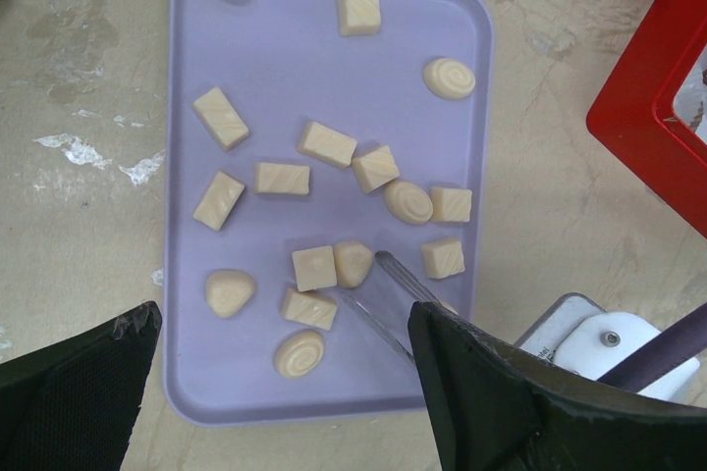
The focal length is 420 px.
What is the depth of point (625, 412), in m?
0.06
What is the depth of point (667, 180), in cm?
34.0
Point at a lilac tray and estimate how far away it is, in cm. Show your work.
Pixel: (261, 48)
Endpoints: (168, 209), (479, 216)
Size in the image = sqrt((479 - 168)^2 + (216 - 209)^2) = 311 px
Physical size ≈ 21.9 cm
Distance from the camera = focal length * physical size / size in the image = 420 * 21.9 / 311 = 29.6 cm
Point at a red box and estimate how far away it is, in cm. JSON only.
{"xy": [634, 123], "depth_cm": 30.5}
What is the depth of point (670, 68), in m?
0.29
